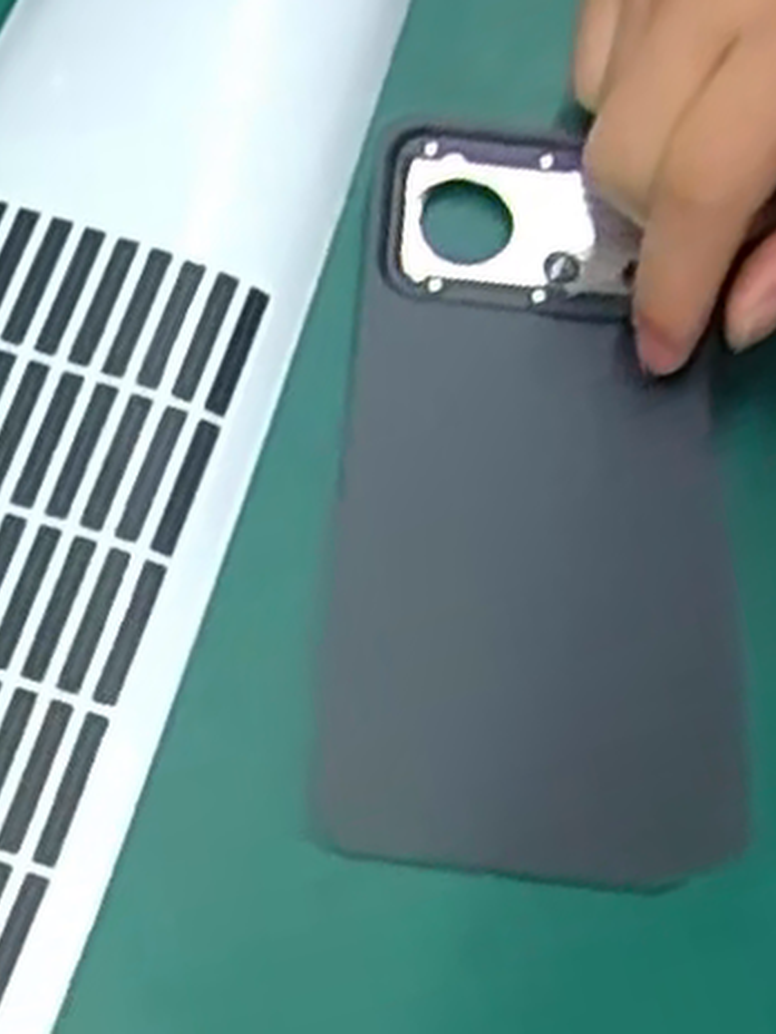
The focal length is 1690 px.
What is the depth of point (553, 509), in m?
0.335
